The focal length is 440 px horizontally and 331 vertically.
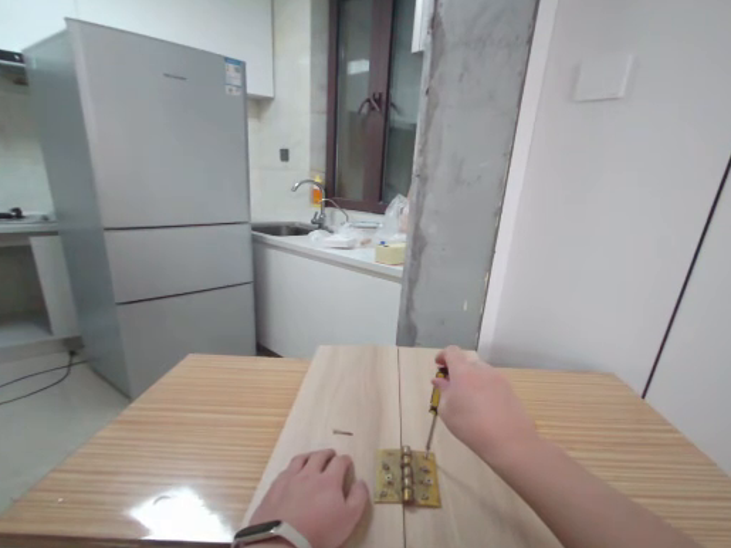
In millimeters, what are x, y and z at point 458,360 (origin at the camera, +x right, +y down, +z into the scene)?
(95, 116, 442)

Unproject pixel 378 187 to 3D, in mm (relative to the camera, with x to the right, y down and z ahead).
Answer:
(71, -585, 2297)

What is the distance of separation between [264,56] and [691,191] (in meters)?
2.475

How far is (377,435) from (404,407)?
9.1 centimetres

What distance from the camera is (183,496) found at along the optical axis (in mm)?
518

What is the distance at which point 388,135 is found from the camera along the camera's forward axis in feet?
7.137

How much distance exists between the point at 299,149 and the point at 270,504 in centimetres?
245.1

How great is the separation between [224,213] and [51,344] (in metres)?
1.518

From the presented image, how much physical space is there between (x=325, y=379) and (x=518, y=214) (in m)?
0.627

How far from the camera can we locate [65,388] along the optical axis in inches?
85.90

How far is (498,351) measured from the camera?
1.128m

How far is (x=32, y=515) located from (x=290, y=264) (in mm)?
1402

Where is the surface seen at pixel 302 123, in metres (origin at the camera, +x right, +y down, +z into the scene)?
(-0.334, -1.080, 2.478)

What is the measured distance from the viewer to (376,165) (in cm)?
223.3

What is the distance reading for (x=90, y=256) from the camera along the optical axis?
5.637ft

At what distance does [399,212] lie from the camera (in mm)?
1706

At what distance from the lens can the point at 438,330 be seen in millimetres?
1155

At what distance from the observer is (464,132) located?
97.3 cm
